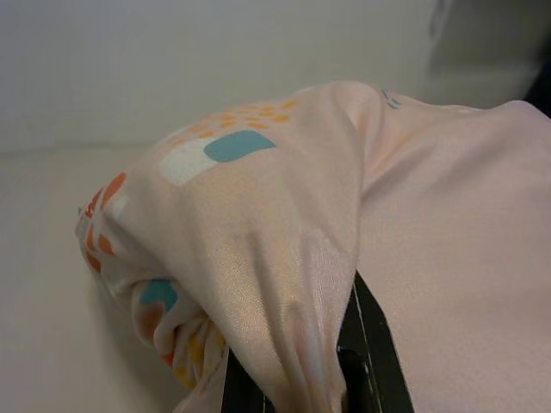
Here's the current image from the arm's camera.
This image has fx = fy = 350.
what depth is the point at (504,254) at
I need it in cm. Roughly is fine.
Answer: 13 centimetres
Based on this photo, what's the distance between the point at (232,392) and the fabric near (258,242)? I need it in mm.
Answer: 28 millimetres
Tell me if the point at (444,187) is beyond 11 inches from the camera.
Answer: no
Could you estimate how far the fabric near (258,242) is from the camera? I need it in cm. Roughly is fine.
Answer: 7 centimetres
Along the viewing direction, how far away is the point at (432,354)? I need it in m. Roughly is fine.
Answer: 0.09 metres
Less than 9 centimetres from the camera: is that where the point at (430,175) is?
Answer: no
